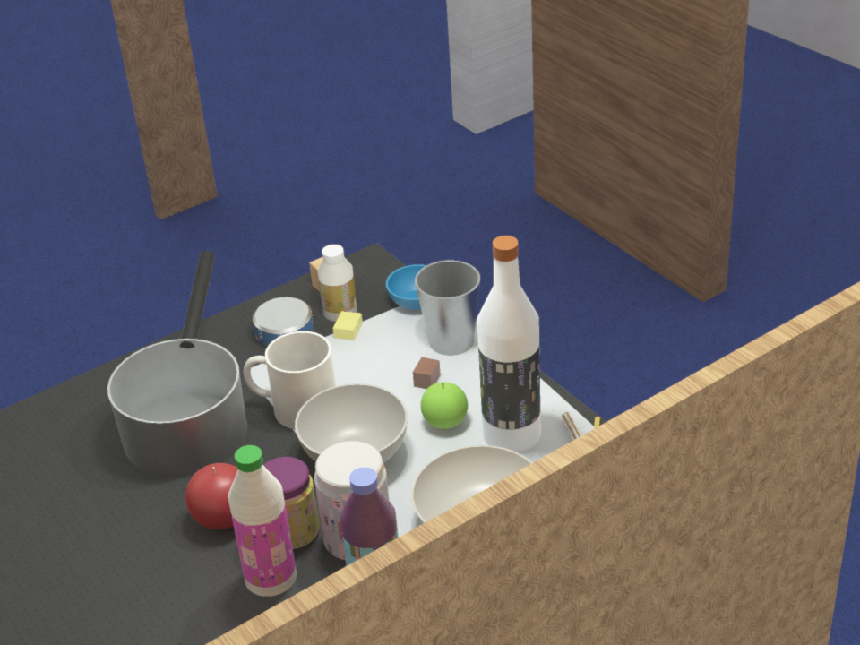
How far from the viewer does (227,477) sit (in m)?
1.752

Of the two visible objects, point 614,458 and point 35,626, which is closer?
point 614,458

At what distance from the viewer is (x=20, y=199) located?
4.083m

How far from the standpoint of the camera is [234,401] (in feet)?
6.099

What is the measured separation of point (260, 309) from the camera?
82.02 inches

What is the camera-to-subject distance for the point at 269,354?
6.258 ft

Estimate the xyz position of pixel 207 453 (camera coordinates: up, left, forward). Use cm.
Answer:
(-16.8, 28.5, 185.6)

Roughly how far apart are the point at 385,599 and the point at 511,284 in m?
0.643

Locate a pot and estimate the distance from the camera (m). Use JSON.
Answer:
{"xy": [180, 394], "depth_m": 1.990}

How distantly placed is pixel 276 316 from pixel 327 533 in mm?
449

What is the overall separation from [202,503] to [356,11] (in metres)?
3.423

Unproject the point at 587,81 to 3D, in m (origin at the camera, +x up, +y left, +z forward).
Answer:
(0.590, -0.384, 3.540)

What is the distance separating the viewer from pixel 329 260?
2.054 meters

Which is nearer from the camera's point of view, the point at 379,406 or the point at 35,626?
the point at 35,626

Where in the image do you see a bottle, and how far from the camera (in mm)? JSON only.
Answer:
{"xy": [509, 356], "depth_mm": 1766}

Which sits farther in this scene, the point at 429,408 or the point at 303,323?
the point at 303,323

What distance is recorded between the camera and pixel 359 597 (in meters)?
1.136

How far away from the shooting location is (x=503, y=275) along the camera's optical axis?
1.720 m

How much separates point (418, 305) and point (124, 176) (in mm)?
2271
